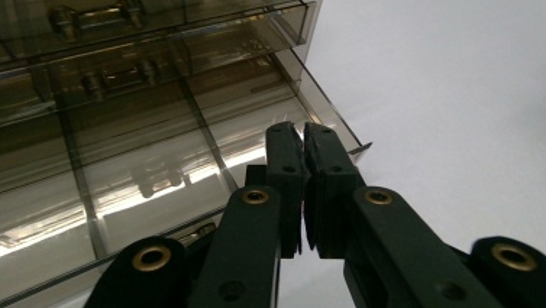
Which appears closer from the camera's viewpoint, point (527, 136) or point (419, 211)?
point (419, 211)

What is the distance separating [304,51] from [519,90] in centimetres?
20.1

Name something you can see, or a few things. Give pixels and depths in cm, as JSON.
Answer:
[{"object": "drawer", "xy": [149, 175], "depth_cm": 18.0}]

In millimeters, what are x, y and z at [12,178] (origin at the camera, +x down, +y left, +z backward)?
(13, 142, -170)

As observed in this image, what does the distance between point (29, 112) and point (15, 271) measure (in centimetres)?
7.5

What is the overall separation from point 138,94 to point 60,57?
75 millimetres

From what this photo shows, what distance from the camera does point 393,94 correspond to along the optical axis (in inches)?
9.42

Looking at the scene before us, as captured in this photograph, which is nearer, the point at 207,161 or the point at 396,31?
the point at 207,161

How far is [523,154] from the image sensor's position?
22.7cm

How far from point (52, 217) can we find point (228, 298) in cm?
15.5

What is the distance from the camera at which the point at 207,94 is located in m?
0.215

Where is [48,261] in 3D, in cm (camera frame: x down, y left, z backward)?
(5.2, 10.9, -15.2)

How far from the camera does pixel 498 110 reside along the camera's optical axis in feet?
0.817

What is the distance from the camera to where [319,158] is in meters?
0.087

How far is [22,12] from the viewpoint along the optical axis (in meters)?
0.113

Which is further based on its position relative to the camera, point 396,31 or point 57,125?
point 396,31

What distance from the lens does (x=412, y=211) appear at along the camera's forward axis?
0.069m

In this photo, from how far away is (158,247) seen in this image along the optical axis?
0.207 ft
